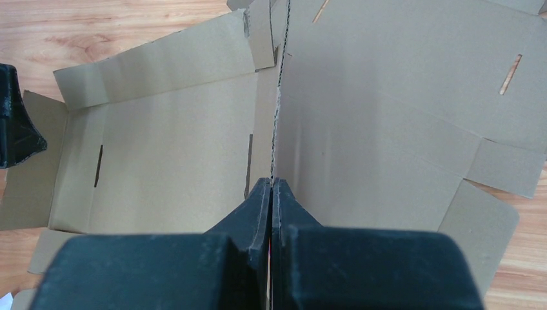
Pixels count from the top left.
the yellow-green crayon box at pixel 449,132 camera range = can't see any yellow-green crayon box
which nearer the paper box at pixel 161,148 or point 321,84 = the paper box at pixel 161,148
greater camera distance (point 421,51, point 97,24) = point 97,24
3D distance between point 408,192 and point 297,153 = 13.8 centimeters
